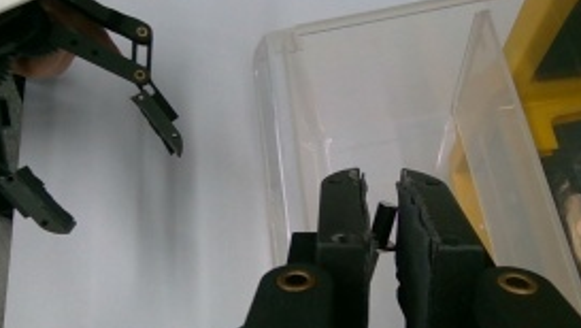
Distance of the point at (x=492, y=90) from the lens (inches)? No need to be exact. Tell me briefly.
In camera coordinates, the point at (x=492, y=90) has a depth of 6 in.
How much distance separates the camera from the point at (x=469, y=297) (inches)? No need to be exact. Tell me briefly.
In this image, the depth of the point at (x=469, y=297) is roughly 3 in.
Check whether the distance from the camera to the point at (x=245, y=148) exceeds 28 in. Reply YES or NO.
NO
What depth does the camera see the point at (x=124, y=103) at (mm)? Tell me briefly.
Looking through the camera, the point at (x=124, y=103) is about 401 mm away.
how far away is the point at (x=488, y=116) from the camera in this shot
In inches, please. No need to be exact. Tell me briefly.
From where the picture was taken, the point at (x=488, y=116) is about 7 in away.
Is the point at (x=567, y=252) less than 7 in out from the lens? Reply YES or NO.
YES
